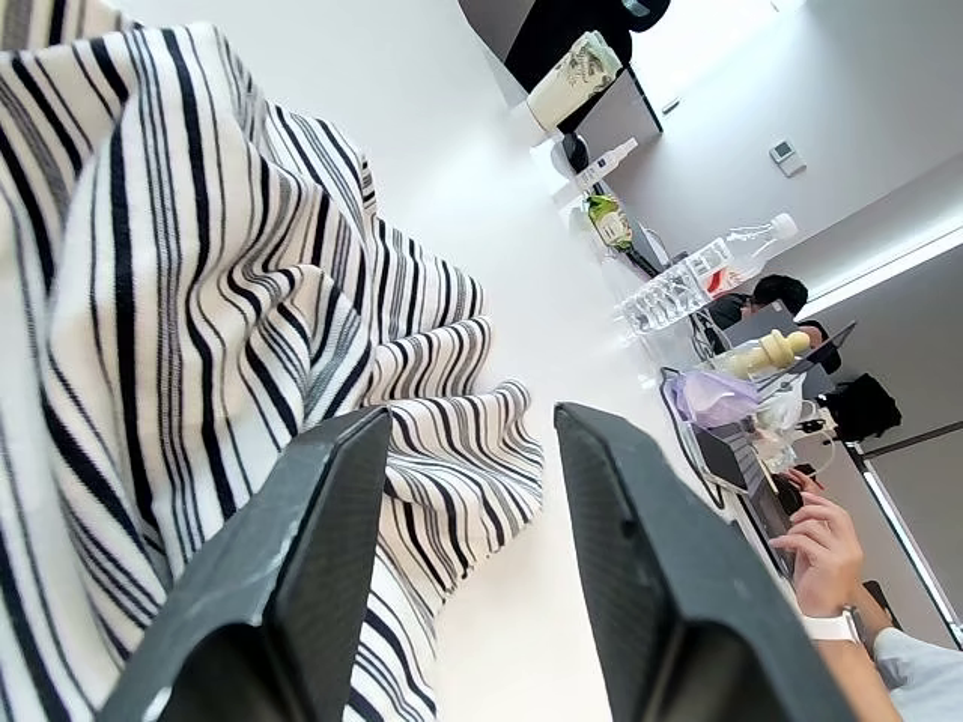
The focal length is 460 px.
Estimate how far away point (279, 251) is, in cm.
17.3
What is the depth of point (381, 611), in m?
0.147
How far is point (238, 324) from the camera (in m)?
0.146
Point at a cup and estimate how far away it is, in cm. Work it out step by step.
Location: (571, 75)
Edges: (557, 65), (587, 101)
Span in pixels = √((587 - 557)² + (101 - 65)²) = 47 px
Physical span ≈ 7.6 cm
Distance from the camera = focal length × physical span / span in pixels = 460 × 7.6 / 47 = 74.4 cm
